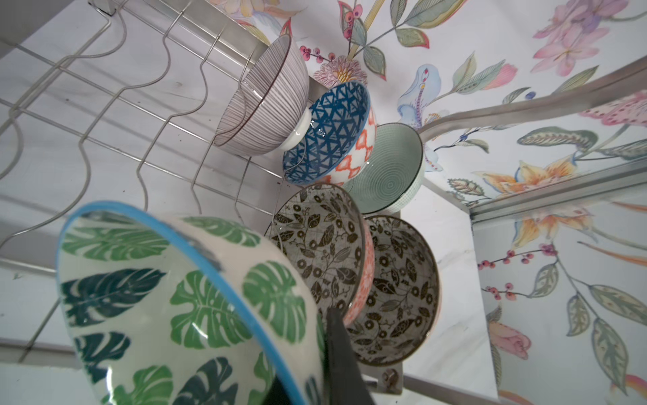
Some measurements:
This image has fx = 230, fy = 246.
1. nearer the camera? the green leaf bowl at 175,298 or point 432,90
green leaf bowl at 175,298
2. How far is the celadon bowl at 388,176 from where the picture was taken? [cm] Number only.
24.9
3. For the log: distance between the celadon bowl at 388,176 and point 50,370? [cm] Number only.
30.2
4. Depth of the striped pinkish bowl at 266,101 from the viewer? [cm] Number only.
16.3
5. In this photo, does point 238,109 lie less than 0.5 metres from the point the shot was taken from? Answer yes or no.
Yes.
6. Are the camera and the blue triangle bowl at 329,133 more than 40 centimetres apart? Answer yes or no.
No.
